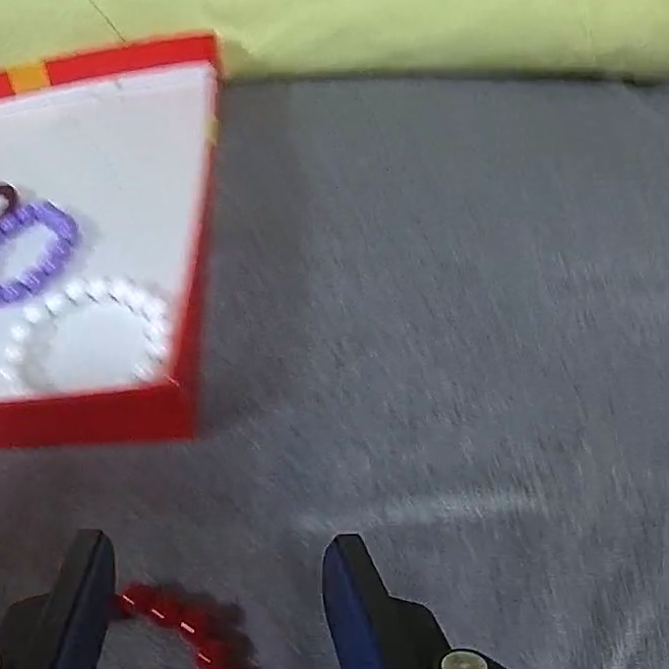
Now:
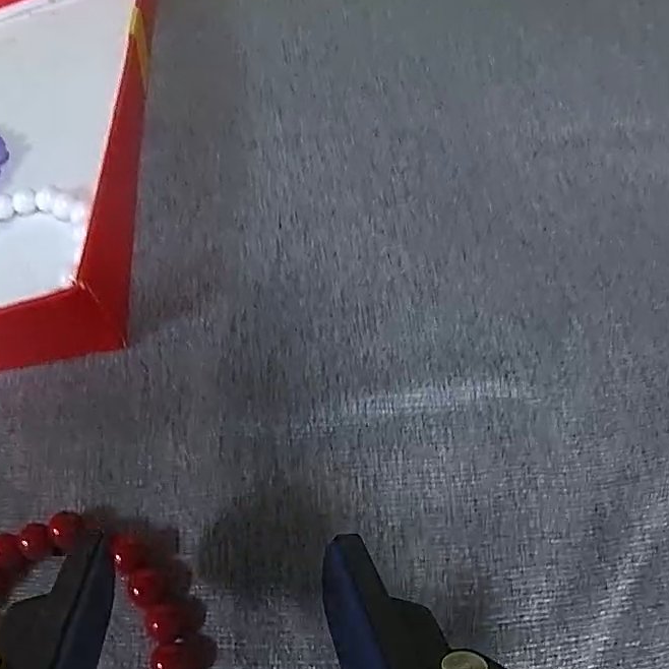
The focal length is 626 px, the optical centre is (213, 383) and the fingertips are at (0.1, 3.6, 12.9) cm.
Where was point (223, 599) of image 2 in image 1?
[279, 668]
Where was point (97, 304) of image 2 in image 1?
[182, 402]
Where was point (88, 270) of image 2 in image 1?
[178, 370]
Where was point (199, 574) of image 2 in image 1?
[259, 645]
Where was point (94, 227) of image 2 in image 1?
[180, 329]
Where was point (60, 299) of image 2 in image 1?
[143, 391]
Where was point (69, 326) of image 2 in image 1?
[149, 416]
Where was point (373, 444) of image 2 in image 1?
[414, 543]
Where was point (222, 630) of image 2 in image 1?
out of view
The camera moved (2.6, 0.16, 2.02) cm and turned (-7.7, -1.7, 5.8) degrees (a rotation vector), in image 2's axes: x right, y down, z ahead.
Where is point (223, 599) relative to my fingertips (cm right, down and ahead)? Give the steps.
In image 1: (279, 668)
Lens distortion: too large to triangulate
Depth ≈ 14.0 cm
Right of the camera ≈ 0.2 cm
Down from the camera ≈ 5.0 cm
Offset = (right, down, depth) - fingertips = (0.2, 5.0, 14.0) - (0.1, 3.6, 12.9) = (0.1, 1.4, 1.1) cm
Between the fingers? maybe
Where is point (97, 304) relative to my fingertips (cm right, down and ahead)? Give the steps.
In image 1: (182, 402)
Lens distortion: small
With the camera's turn undone = (182, 402) rotated by (7.7, 1.7, -5.8) degrees = (198, 320)
Disparity in x = 198 - 97 = 101 px
Pixels from centre = 198 - 213 = -15 px
Depth = (focal length * move right - pixels from centre * move ahead) / disparity = (626 * 2.6 - (-15) * 2.02) / 101 = (1627.6 - (-30.3)) / 101 = 1657.9 / 101 = 16.4 cm
Right of the camera = (x - centre x) * depth / focal length = (97 - 213) * 16.4 / 626 = -3.0 cm
Down from the camera = (y - centre y) * depth / focal length = (304 - 383) * 16.4 / 626 = -2.1 cm
Offset = (right, down, depth) - fingertips = (-3.0, -2.1, 16.4) - (0.1, 3.6, 12.9) = (-3.1, -5.7, 3.5) cm
Between the fingers? no
